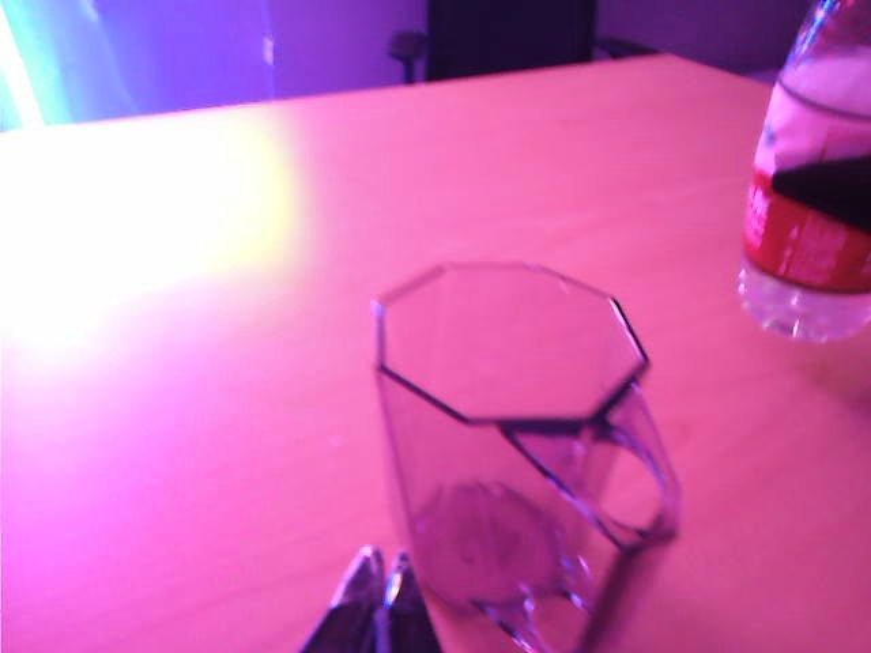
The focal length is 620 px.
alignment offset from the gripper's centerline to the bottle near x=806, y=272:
Right: 177 mm, then down: 40 mm
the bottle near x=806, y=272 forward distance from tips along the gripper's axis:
206 mm
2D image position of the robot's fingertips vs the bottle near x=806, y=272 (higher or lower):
Lower
